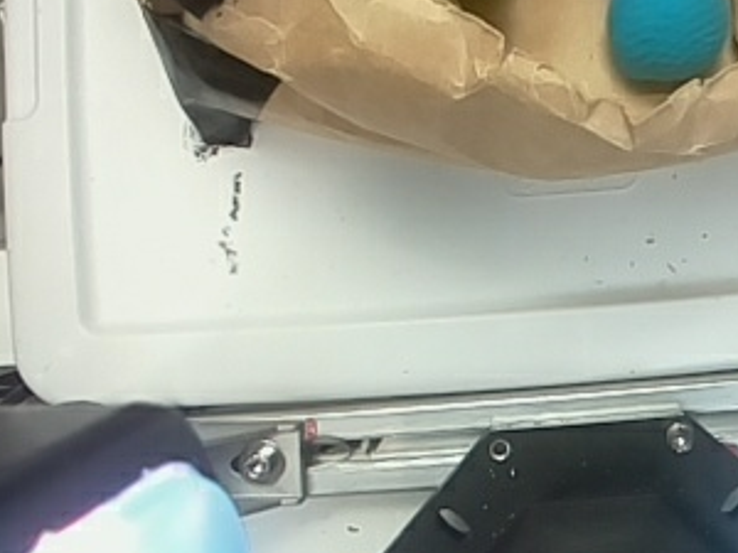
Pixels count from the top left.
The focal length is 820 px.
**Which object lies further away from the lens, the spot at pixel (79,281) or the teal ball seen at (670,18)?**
The spot at pixel (79,281)

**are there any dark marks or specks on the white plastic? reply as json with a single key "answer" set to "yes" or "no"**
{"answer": "yes"}

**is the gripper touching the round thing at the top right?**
no, nothing's touching it but the bag

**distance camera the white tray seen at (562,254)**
28 cm

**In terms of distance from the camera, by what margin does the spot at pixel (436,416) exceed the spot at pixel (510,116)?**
12 cm

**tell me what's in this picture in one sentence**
a crumpled brown paper bag with a teal ball inside sits on a white plastic tray or lid, with a metal rail and some black parts along the bottom.

